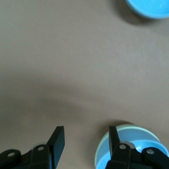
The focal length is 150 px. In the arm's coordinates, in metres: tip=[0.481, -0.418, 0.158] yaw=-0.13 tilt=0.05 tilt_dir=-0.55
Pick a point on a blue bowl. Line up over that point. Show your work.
Blue bowl: at (142, 143)
Spot straight below the gripper: (88, 97)
Gap right in the picture ≈ 0.087 m
Gap up in the picture ≈ -0.056 m
Picture right, in the arm's axes = (cos(yaw), sin(yaw)) = (cos(-0.13), sin(-0.13)) = (0.992, -0.130)
Picture up, in the arm's axes = (-sin(yaw), cos(yaw)) = (0.130, 0.992)
Move = gap right × picture right + gap up × picture up = 0.087 × (0.992, -0.130) + (-0.056) × (0.130, 0.992) = (0.079, -0.067) m
New position = tip + move = (0.481, -0.418) + (0.079, -0.067) = (0.560, -0.485) m
Distance to move = √(0.079² + (-0.067)²) = 0.104 m
Lined up to begin with (within 0.02 m)? 0.104 ≥ 0.02, so no
